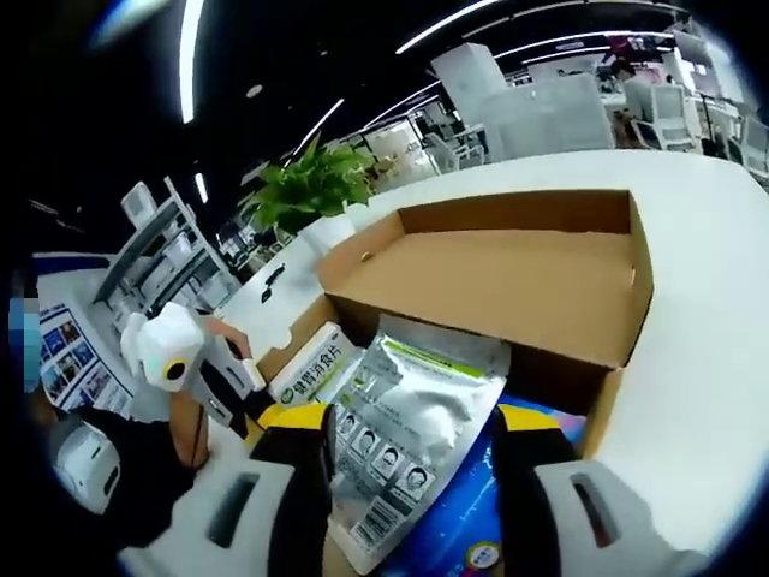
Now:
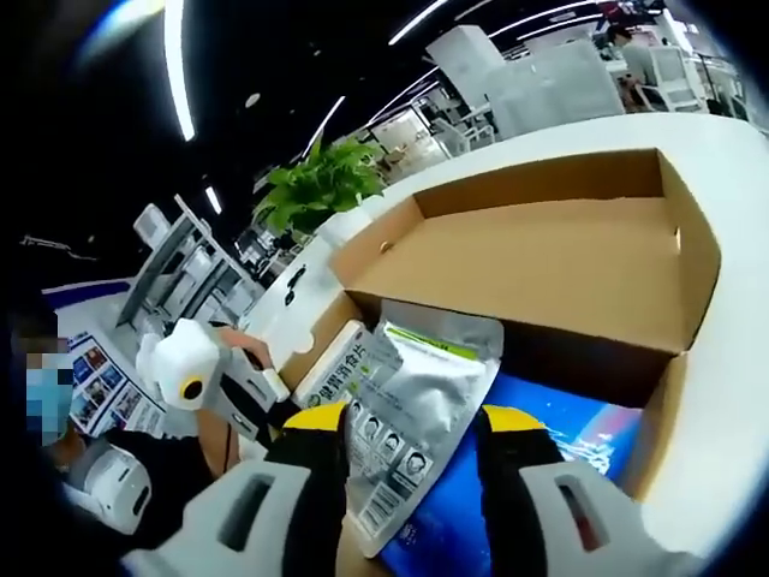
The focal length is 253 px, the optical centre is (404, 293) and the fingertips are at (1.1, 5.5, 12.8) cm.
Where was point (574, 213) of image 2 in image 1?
[547, 242]
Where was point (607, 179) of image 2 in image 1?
[580, 214]
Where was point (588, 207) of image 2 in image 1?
[560, 238]
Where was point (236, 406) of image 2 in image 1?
[212, 392]
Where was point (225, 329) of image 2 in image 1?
[209, 318]
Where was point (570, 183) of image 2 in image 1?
[546, 214]
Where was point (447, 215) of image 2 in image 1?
[428, 233]
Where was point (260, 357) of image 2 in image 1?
[240, 347]
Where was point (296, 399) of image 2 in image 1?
[271, 391]
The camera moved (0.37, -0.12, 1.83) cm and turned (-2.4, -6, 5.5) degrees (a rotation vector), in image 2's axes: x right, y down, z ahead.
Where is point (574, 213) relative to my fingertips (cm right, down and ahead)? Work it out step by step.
Match in image 1: (547, 242)
Lens distortion: too large to triangulate
Depth ≈ 15.7 cm
Right of the camera ≈ 13.3 cm
Down from the camera ≈ -6.3 cm
Offset = (right, down, depth) - fingertips = (13.3, -6.3, 15.7) - (1.1, 5.5, 12.8) = (12.2, -11.8, 2.9) cm
Between the fingers? no
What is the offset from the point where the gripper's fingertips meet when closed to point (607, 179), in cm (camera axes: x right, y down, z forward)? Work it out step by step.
Match in image 1: (580, 214)
Lens distortion: too large to triangulate
Depth ≈ 13.8 cm
Right of the camera ≈ 16.3 cm
Down from the camera ≈ -9.2 cm
Offset = (right, down, depth) - fingertips = (16.3, -9.2, 13.8) - (1.1, 5.5, 12.8) = (15.2, -14.7, 1.0) cm
Between the fingers? no
